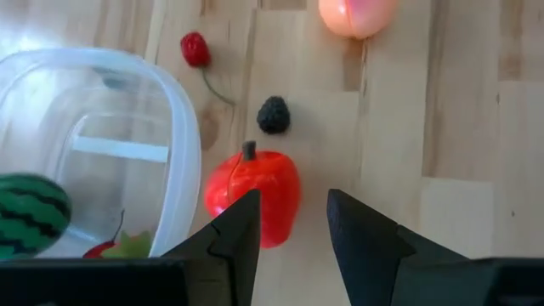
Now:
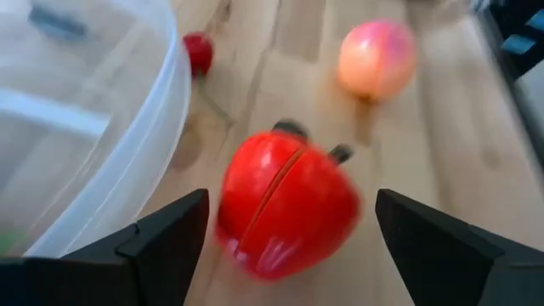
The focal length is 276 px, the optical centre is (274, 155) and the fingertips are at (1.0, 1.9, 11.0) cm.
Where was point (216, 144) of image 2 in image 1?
[227, 123]
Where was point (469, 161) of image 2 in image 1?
[478, 77]
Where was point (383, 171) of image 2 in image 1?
[371, 113]
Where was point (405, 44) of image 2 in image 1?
out of view
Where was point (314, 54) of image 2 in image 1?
[301, 2]
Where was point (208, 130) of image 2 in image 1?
[219, 114]
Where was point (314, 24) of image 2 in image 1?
out of view
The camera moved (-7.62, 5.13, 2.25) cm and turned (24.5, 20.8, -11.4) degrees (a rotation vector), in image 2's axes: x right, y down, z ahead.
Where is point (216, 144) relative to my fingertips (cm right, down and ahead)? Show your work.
Match in image 1: (227, 123)
Lens distortion: small
Corrected for the turn = (227, 123) rotated by (-24.5, -20.8, 11.4) degrees = (102, 227)
Disparity in x = 102 − 216 = -114 px
Pixels from centre = 102 − 274 = -172 px
Depth = (focal length × move right − pixels from centre × move ahead) / disparity = (276 × (-7.62) − (-172) × 2.25) / (-114) = (-2103.12 − (-387)) / (-114) = -1716.12 / (-114) = 15.1 cm
Right of the camera = (x − centre x) × depth / focal length = (216 − 274) × 15.1 / 276 = -3.2 cm
Down from the camera = (y − centre y) × depth / focal length = (144 − 155) × 15.1 / 276 = -0.6 cm
From the fingertips = (right, down, depth) − fingertips = (-3.2, -0.6, 15.1) − (1.0, 1.9, 11.0) = (-4.2, -2.5, 4.1) cm
Between the fingers? no
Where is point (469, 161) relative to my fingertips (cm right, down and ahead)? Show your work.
Match in image 1: (478, 77)
Lens distortion: small
Corrected for the turn = (478, 77) rotated by (-24.5, -20.8, 11.4) degrees = (349, 227)
Disparity in x = 349 − 469 = -120 px
Pixels from centre = 349 − 274 = 75 px
Depth = (focal length × move right − pixels from centre × move ahead) / disparity = (276 × (-7.62) − 75 × 2.25) / (-120) = (-2103.12 − 168.75) / (-120) = -2271.87 / (-120) = 18.9 cm
Right of the camera = (x − centre x) × depth / focal length = (469 − 274) × 18.9 / 276 = 13.4 cm
Down from the camera = (y − centre y) × depth / focal length = (161 − 155) × 18.9 / 276 = 0.4 cm
From the fingertips = (right, down, depth) − fingertips = (13.4, 0.4, 18.9) − (1.0, 1.9, 11.0) = (12.4, -1.5, 7.9) cm
Between the fingers? no
